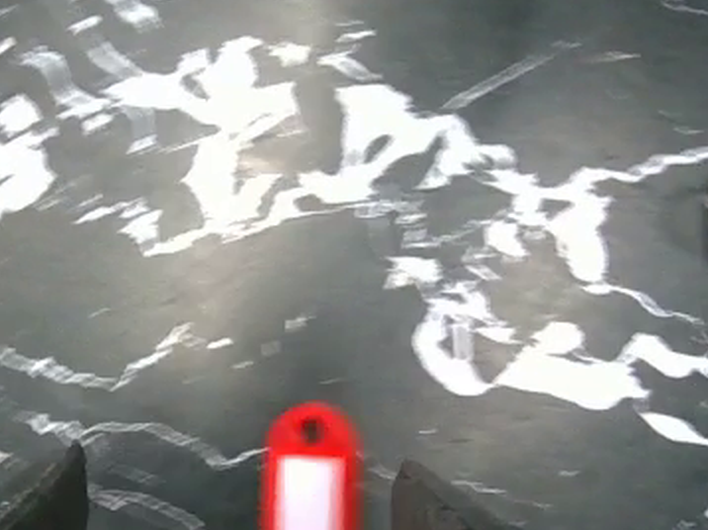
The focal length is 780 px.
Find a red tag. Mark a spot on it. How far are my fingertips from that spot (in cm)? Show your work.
Where the fingertips would meet: pixel (229, 472), depth ≈ 14.9 cm
Red tag: pixel (307, 517), depth ≈ 17.1 cm
Forward = object depth - fingertip depth = 17.1 - 14.9 = 2.2 cm
Right of the fingertips ≈ 1.7 cm
Down from the fingertips ≈ 1.3 cm
Distance = √(forward² + right² + down²) = √(2.2² + 1.7² + 1.3²) = 3.1 cm
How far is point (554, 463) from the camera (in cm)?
17.6
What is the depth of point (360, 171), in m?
0.17
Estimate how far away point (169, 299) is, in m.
0.18
